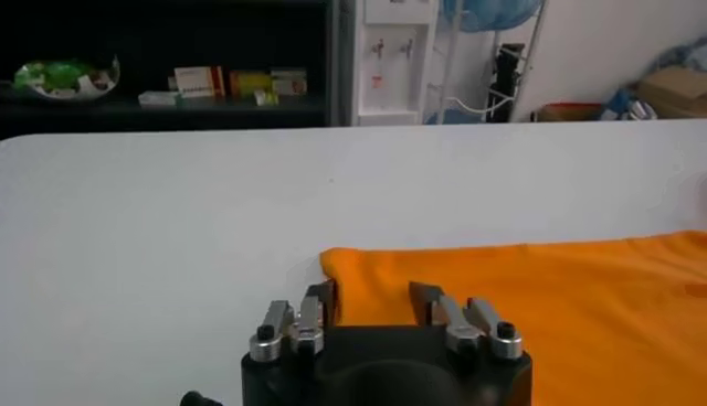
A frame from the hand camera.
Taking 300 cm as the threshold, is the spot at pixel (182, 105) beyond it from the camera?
no

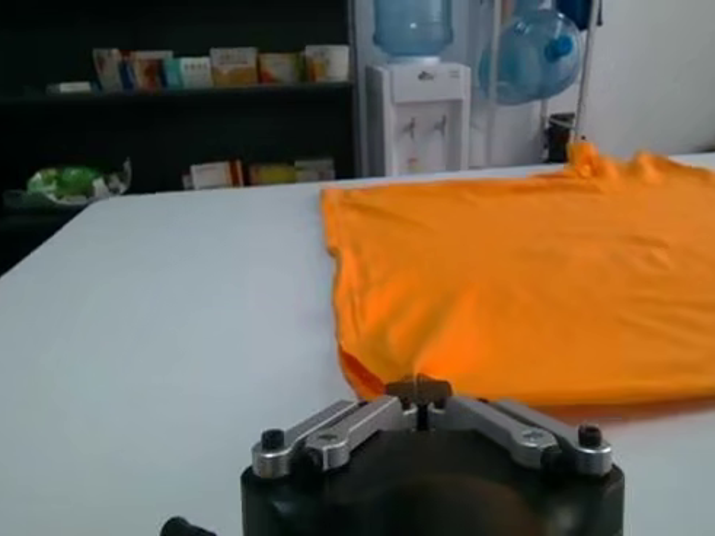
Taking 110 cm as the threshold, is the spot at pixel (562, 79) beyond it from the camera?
yes

